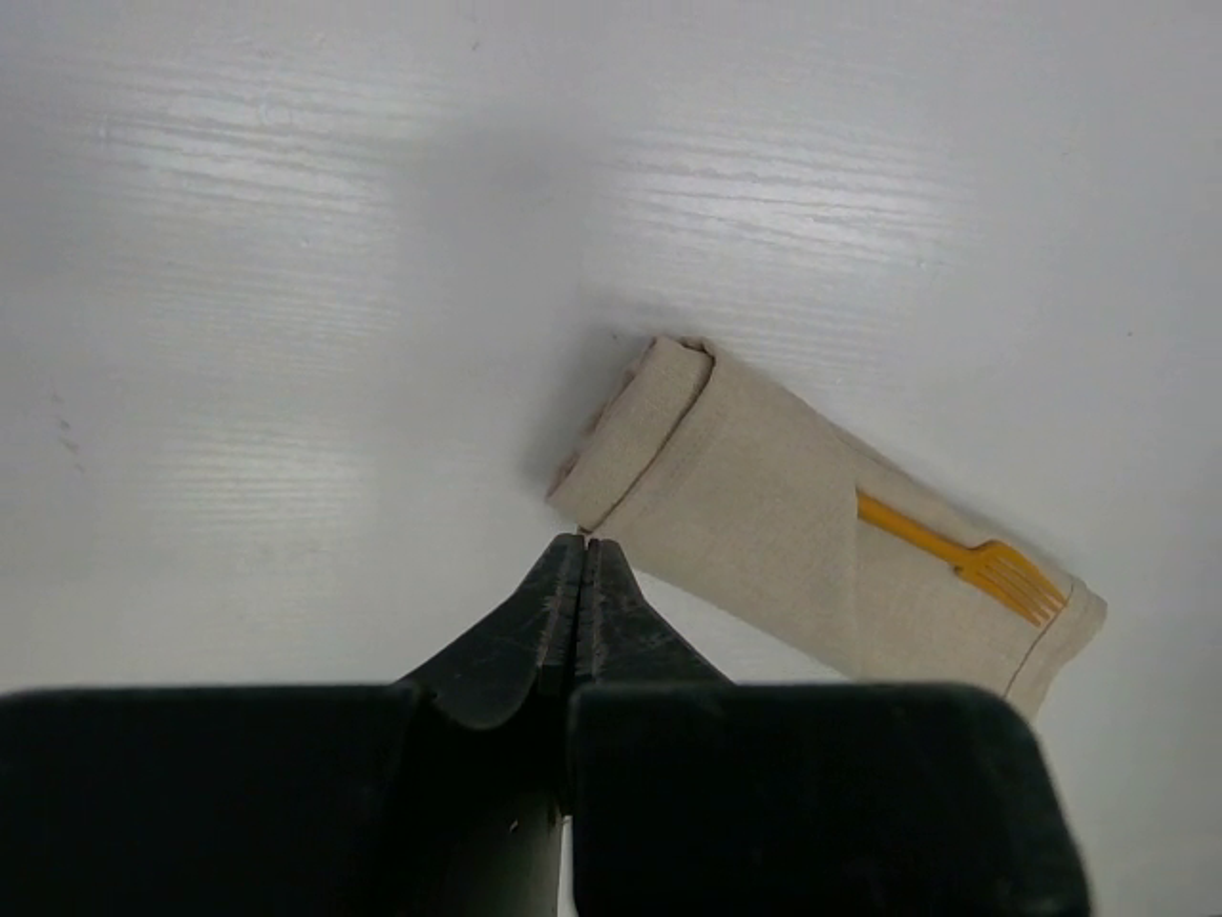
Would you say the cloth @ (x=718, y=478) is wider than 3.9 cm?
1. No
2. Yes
2. Yes
